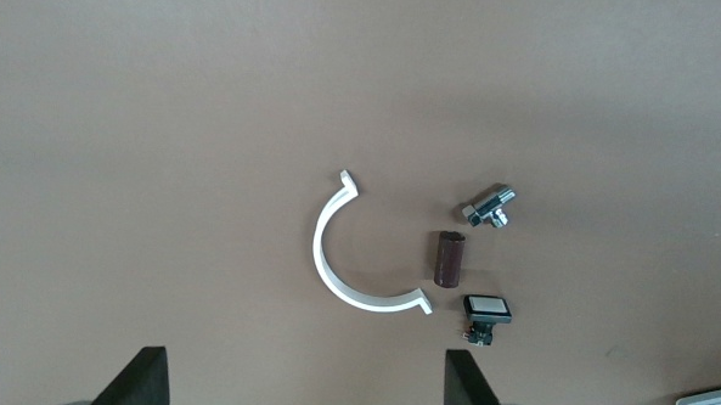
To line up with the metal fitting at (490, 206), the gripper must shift right.
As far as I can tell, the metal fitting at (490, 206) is 52 centimeters from the camera.
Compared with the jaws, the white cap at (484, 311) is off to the right.
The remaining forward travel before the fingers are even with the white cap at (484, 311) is 38 centimeters.
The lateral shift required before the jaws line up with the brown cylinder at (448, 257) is 14 centimeters right.
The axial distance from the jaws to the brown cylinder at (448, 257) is 38 centimeters.
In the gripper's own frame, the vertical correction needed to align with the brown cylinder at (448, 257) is 4 centimeters down.
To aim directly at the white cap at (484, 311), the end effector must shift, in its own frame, down.
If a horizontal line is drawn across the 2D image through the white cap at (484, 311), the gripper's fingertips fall below it.
